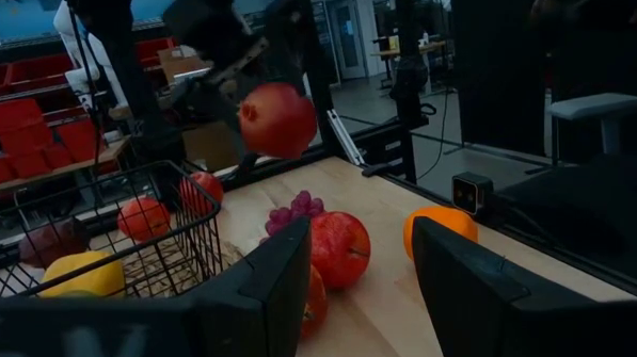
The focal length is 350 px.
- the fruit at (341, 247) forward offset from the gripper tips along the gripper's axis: 214 millimeters.
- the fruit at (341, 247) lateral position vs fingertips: 5 millimeters to the left.
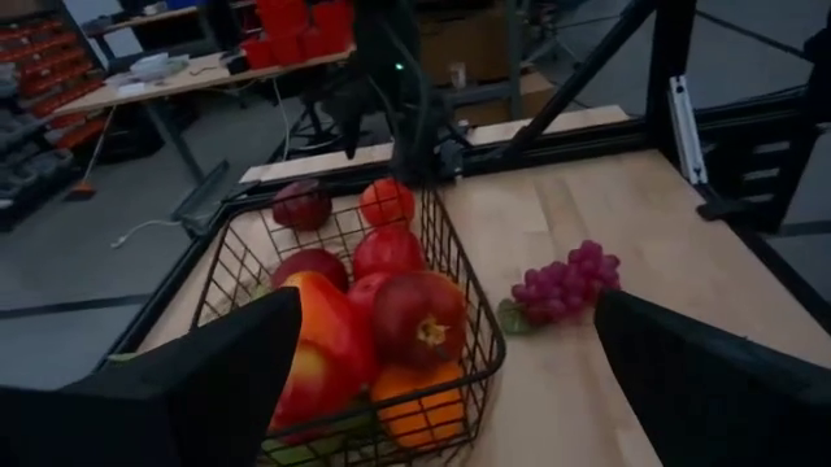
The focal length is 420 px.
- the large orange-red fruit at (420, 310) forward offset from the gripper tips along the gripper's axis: 168 millimeters.
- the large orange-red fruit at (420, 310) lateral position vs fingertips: 10 millimeters to the left.
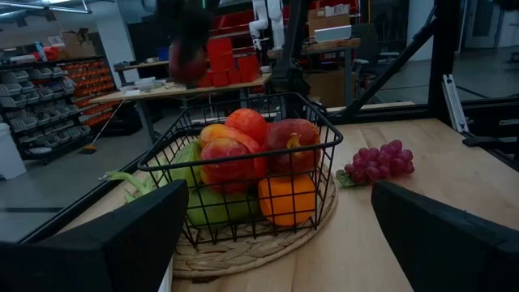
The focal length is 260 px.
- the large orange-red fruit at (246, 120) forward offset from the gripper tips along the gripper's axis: 280 millimeters.
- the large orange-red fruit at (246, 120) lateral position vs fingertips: 33 millimeters to the left.
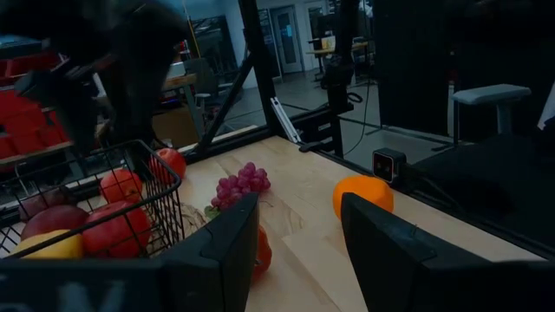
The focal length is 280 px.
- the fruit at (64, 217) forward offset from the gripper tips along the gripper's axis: 251 millimeters.
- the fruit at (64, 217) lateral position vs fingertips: 322 millimeters to the left.
